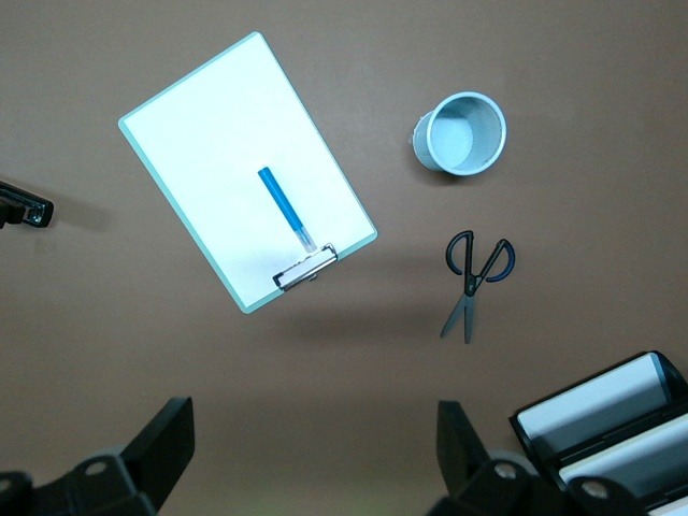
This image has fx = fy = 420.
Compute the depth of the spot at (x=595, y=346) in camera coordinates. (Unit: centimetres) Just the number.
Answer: 61.3
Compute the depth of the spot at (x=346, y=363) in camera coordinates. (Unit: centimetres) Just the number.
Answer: 61.1
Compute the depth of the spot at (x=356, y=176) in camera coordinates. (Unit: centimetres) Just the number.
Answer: 56.4
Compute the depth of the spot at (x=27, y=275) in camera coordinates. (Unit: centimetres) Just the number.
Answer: 57.9
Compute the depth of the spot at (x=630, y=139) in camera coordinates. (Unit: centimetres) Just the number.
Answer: 56.0
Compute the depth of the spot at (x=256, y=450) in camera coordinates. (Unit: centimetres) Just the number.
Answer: 63.3
